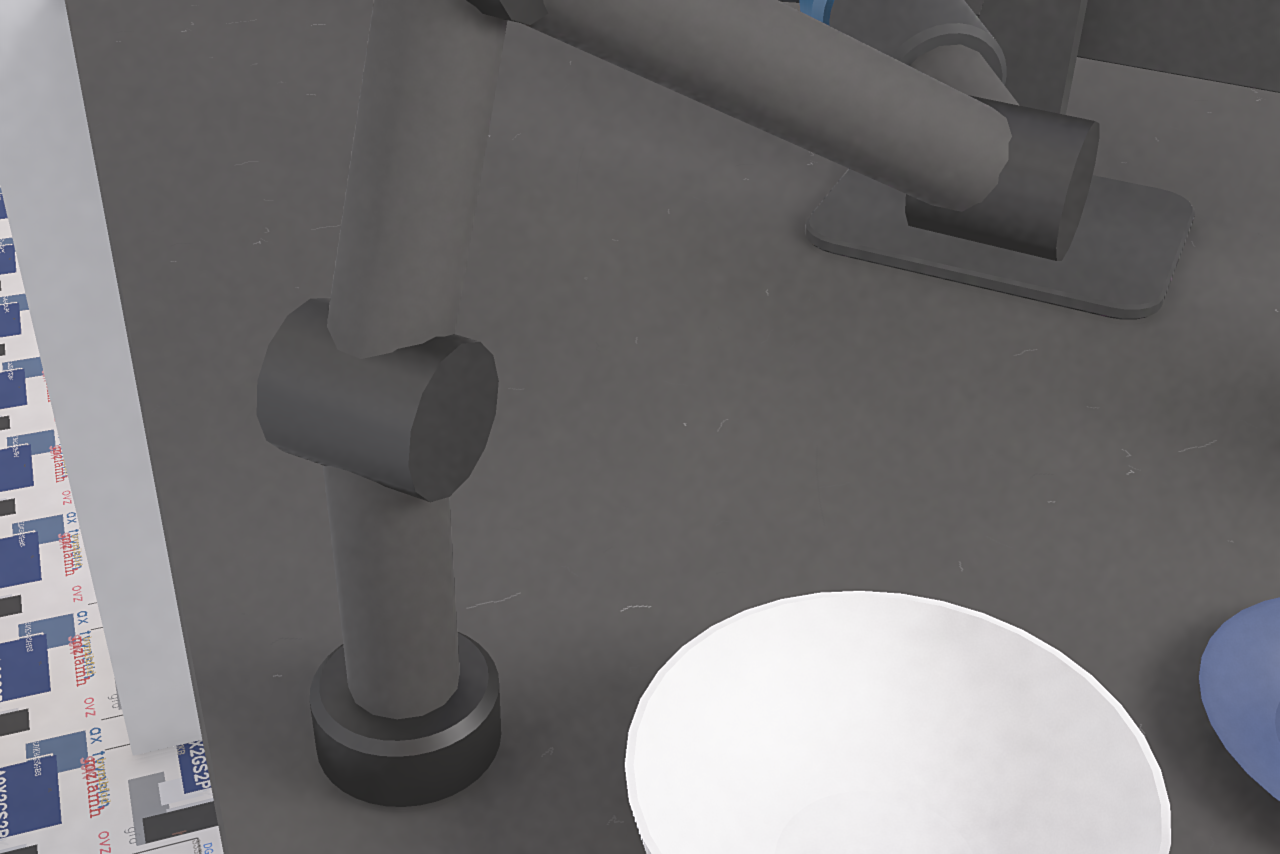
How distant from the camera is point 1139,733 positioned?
0.552 meters

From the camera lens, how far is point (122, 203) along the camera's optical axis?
993 mm

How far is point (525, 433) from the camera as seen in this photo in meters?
0.794

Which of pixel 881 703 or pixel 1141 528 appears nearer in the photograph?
pixel 881 703

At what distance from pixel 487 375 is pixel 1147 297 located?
0.517 m

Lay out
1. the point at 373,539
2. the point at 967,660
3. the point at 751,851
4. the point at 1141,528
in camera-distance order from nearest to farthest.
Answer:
the point at 373,539 < the point at 751,851 < the point at 967,660 < the point at 1141,528

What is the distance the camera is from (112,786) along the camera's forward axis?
1794 millimetres

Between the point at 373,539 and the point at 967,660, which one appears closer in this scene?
the point at 373,539

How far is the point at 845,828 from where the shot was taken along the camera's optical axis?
581mm

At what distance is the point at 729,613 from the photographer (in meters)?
0.685

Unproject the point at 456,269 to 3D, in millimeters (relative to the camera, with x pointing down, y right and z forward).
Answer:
(-51, -59, 503)

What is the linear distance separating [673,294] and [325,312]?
1.374 feet

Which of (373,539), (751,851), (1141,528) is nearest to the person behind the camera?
(373,539)

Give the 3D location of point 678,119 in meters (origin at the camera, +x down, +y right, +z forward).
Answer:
(-0.221, 0.028, 1.121)

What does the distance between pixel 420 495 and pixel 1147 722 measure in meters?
0.323

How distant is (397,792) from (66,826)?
1.325m

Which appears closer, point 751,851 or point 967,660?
point 751,851

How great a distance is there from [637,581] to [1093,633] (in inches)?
7.92

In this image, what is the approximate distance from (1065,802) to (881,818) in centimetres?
6.7

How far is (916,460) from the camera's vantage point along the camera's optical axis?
0.782m

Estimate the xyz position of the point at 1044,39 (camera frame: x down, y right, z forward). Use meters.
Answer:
(-0.221, 0.231, 0.889)

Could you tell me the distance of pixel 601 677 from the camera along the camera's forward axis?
650 millimetres

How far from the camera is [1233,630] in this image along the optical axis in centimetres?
65.5
